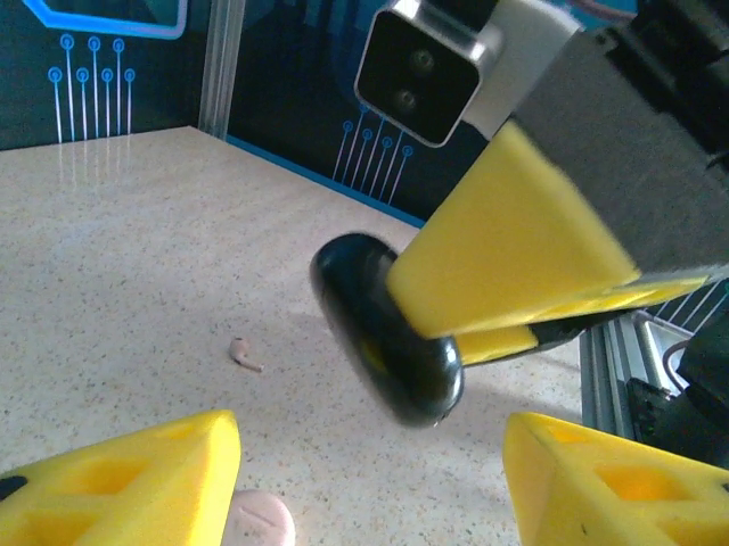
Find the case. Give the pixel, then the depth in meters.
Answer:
(381, 336), 0.086 meters

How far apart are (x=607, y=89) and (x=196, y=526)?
0.11 metres

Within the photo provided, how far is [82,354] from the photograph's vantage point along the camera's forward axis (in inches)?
12.36

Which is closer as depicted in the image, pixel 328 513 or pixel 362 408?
pixel 328 513

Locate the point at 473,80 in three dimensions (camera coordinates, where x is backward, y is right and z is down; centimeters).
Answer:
(-14.4, 3.5, -6.3)

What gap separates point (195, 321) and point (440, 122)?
11.45 inches

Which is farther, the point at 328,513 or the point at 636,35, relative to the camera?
the point at 328,513

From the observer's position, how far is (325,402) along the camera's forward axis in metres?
0.34

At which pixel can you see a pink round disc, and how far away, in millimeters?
[260,522], 232 millimeters

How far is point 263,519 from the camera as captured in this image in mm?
235

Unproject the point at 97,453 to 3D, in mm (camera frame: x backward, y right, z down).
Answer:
(-70, -42, 29)

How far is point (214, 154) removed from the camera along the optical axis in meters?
0.70

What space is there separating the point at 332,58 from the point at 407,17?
62.5 cm

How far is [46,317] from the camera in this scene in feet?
1.09

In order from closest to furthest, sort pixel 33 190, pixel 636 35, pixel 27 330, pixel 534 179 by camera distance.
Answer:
pixel 534 179, pixel 636 35, pixel 27 330, pixel 33 190

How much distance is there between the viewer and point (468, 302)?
80mm

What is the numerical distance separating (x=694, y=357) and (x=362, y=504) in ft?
0.94

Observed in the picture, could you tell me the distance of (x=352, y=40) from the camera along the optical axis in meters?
0.68

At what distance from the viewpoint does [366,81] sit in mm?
164
